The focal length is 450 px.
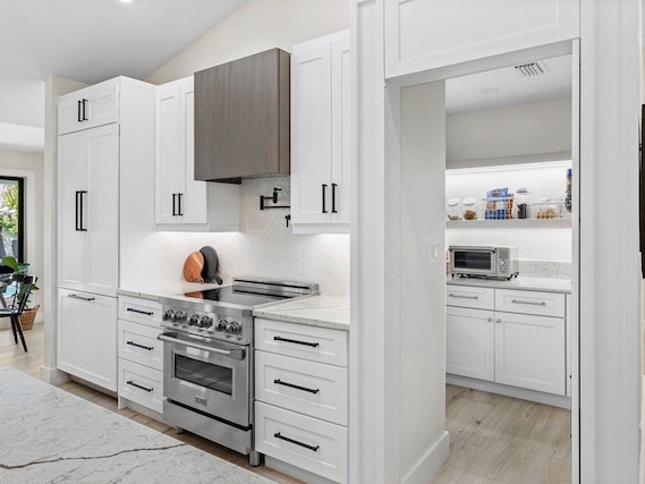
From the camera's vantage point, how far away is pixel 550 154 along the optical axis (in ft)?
12.5

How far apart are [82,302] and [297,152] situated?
2.23 metres

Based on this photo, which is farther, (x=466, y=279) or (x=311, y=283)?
(x=466, y=279)

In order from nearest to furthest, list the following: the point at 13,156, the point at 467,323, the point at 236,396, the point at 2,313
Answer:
the point at 236,396
the point at 467,323
the point at 2,313
the point at 13,156

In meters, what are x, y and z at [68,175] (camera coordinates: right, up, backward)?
(-2.08, 0.55, -3.73)

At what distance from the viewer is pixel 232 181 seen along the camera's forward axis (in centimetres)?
335

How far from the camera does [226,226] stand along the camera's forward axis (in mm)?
3411

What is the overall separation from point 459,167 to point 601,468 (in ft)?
9.98

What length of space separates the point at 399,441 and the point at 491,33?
5.98 ft

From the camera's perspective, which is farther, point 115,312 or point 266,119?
point 115,312

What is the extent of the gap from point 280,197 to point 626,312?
228 centimetres

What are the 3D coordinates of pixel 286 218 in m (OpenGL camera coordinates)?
(-0.26, 0.17, -3.22)

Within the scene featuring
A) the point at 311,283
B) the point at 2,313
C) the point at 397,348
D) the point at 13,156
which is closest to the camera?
the point at 397,348

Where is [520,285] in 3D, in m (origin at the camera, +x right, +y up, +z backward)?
(1.54, -0.34, -3.53)

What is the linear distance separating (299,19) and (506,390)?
319cm

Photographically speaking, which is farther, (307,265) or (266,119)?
(307,265)

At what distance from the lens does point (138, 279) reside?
138 inches

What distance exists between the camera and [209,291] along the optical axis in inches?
126

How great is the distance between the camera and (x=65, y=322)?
379 cm

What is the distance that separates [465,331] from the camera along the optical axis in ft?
12.3

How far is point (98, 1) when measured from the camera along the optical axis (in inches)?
123

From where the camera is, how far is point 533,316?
11.1 feet

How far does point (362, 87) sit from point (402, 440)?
66.7 inches
